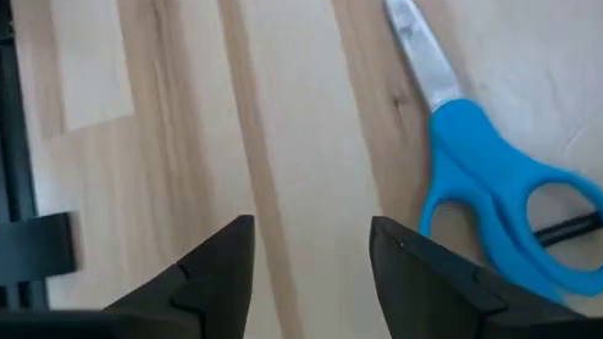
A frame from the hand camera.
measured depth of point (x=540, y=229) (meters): 0.13
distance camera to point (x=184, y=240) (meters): 0.15
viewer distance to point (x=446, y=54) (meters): 0.14
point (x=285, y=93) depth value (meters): 0.15
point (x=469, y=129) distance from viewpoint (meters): 0.13
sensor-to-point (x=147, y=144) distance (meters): 0.16
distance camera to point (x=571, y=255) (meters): 0.13
